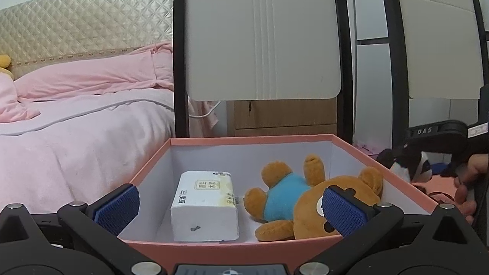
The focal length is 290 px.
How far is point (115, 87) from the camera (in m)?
0.851
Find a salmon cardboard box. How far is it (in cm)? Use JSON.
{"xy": [398, 182], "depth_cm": 27.8}
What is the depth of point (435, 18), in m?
0.508
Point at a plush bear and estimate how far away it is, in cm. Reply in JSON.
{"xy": [294, 202], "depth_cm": 37.7}
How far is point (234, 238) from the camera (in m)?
0.363
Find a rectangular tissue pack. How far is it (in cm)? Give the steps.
Pixel: (206, 206)
Edge pixels: (170, 207), (236, 205)
Apparent span = sqrt((236 - 170)^2 + (207 - 205)^2) = 66 px
Real span ≈ 8.5 cm
Distance from the camera = focal length * real span / apparent span = 290 * 8.5 / 66 = 37.3 cm
